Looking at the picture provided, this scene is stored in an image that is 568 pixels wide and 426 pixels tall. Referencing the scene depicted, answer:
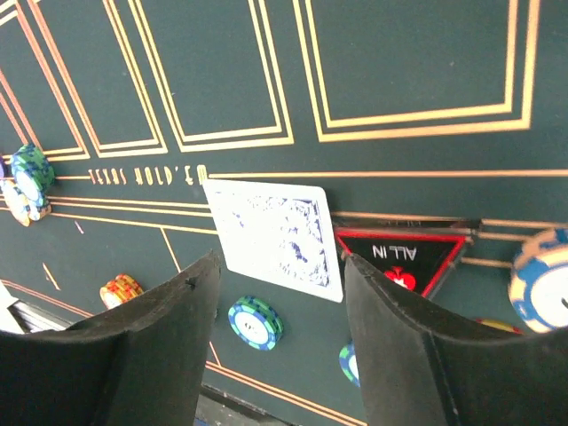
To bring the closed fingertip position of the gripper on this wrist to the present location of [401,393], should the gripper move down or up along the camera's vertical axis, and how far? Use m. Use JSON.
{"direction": "down", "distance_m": 0.019}

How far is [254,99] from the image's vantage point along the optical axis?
16.4 cm

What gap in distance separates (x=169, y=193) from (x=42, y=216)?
200 mm

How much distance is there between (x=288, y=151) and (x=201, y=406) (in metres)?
0.37

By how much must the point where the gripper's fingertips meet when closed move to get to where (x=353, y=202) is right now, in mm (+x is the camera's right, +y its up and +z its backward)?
(34, 26, -13)

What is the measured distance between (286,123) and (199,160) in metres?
0.07

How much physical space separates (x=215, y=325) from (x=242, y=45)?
217 millimetres

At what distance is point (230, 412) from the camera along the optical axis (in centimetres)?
38.1

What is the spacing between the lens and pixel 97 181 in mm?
276

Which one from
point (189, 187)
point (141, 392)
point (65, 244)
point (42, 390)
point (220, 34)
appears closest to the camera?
point (42, 390)

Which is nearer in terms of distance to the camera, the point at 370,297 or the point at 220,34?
the point at 370,297

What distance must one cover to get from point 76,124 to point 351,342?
243 mm

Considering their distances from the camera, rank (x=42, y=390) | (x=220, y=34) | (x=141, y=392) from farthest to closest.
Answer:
(x=220, y=34), (x=141, y=392), (x=42, y=390)

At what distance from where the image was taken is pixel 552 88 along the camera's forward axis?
10.6cm

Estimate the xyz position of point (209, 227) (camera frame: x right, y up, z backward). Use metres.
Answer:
(-0.049, -0.007, -0.229)

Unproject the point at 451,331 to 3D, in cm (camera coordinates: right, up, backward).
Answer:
(3.4, -2.4, -7.1)

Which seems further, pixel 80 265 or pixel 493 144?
pixel 80 265

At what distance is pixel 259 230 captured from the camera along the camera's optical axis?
7.88 inches

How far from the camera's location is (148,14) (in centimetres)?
17.1

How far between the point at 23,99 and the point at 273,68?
9.45 inches

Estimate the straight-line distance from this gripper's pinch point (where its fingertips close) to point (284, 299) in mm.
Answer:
82

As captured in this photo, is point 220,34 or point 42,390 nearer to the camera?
point 42,390

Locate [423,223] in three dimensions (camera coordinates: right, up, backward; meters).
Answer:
(0.060, -0.003, -0.148)

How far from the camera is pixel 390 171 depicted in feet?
0.48

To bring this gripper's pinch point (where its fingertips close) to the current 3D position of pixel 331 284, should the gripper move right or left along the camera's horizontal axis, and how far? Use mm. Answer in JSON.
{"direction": "right", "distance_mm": 27}

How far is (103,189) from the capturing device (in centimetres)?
27.7

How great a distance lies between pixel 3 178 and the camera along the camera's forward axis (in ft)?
1.23
